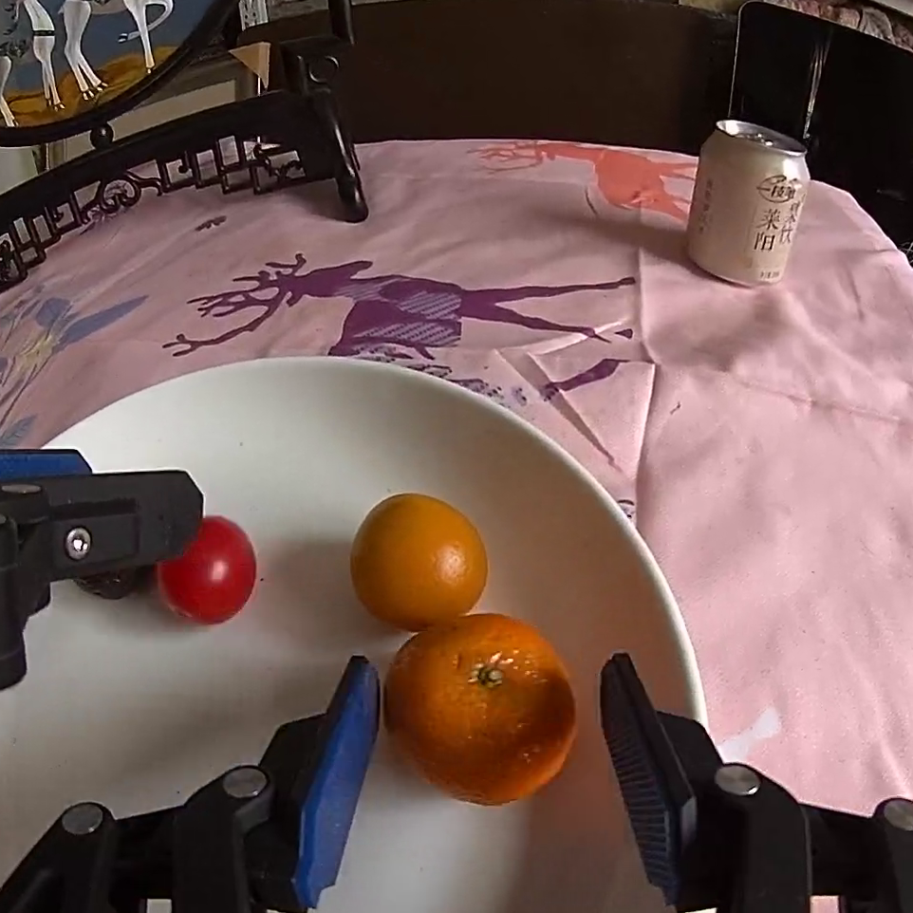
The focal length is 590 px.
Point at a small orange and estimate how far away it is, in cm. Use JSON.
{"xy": [478, 689], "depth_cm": 11.9}
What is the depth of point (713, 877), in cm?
6.6
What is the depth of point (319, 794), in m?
0.076
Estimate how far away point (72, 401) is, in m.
0.236
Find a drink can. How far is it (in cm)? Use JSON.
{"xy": [752, 171], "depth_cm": 24.3}
